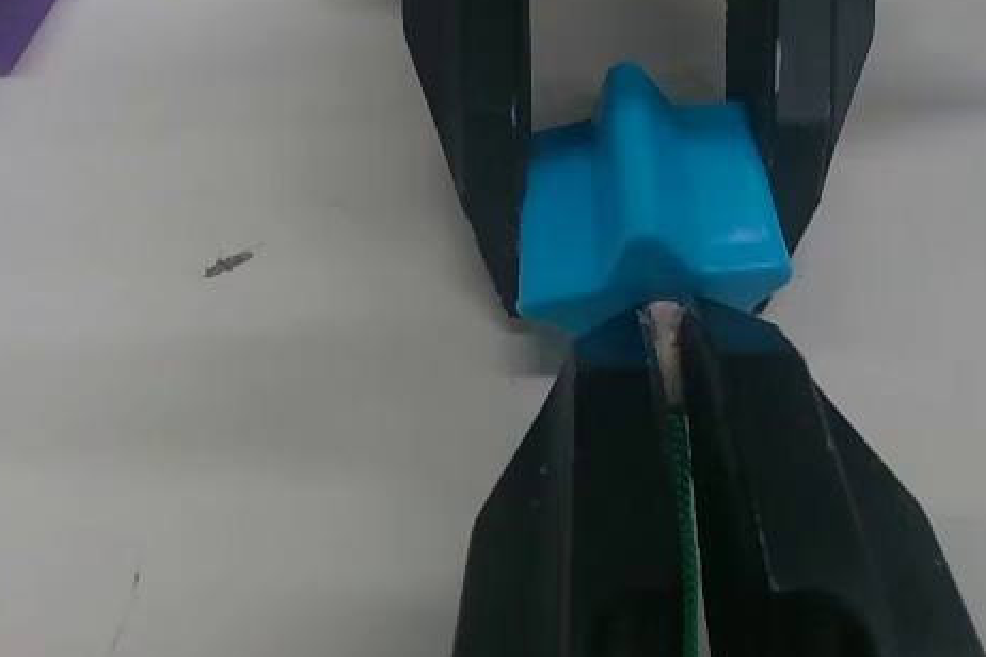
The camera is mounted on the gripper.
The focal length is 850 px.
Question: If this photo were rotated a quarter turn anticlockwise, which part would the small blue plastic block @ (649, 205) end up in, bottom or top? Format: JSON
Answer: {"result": "top"}

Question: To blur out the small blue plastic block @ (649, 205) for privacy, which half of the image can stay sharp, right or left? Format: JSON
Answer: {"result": "left"}

